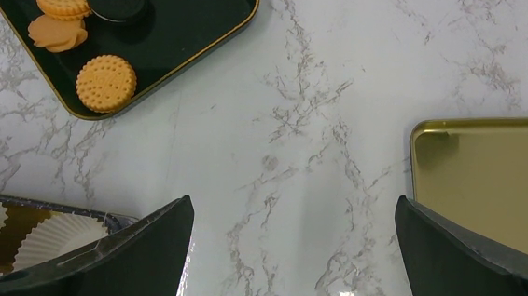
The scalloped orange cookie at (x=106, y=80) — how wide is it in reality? Around 0.048 m.
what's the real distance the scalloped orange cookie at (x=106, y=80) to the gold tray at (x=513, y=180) Around 0.333 m.
